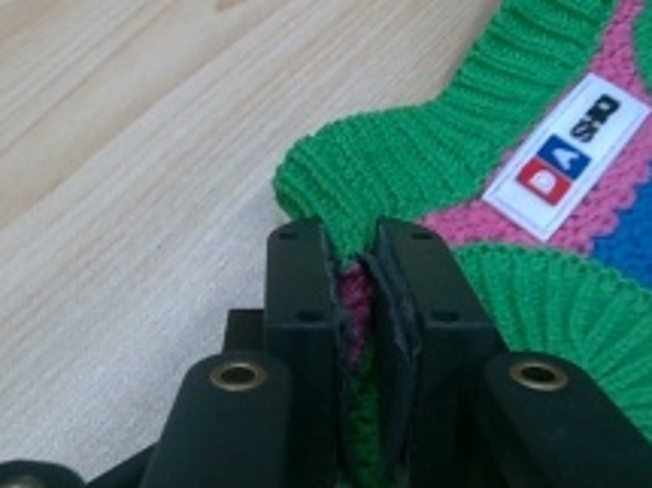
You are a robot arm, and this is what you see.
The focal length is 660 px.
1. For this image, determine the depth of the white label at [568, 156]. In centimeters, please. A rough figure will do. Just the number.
12
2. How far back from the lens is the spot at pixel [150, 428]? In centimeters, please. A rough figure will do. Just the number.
11
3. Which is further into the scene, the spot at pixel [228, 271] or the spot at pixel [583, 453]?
spot at pixel [228, 271]
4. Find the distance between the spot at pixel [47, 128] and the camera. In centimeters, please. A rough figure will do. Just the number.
14
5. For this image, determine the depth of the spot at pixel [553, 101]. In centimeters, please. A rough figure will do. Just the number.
12
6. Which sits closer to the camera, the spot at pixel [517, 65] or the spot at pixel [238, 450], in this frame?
spot at pixel [238, 450]
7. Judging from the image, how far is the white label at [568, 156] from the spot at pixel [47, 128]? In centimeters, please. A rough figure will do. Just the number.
10
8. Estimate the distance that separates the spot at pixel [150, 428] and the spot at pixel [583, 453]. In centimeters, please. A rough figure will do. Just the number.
7
